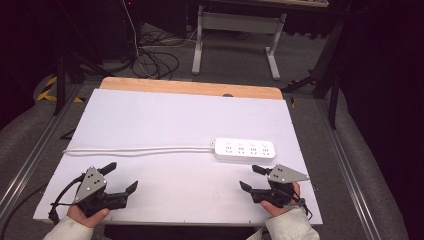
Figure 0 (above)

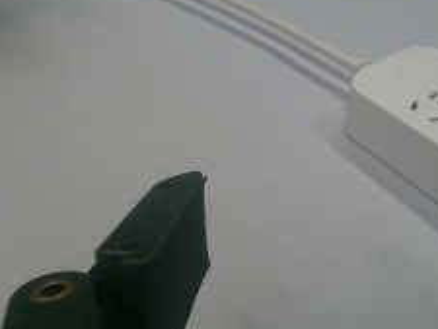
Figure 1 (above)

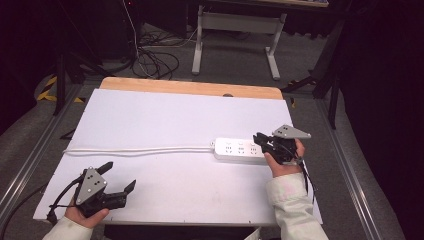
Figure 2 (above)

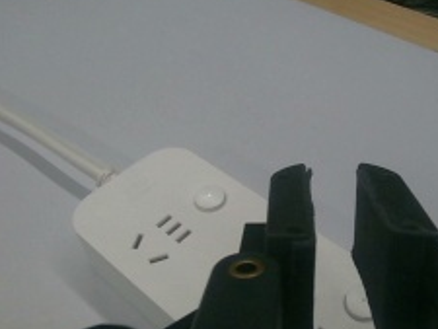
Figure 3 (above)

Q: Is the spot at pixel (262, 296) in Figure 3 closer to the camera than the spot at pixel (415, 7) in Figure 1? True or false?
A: true
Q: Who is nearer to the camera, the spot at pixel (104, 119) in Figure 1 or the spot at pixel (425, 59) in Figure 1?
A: spot at pixel (425, 59) in Figure 1
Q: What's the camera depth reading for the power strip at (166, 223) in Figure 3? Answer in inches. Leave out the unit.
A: 7.5
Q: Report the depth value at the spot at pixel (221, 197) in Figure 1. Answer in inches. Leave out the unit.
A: 8.1
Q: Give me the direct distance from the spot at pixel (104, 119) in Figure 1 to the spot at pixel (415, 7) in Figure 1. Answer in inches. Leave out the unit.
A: 10.1
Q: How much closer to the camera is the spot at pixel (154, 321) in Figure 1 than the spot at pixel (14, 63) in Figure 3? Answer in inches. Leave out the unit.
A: 10.9
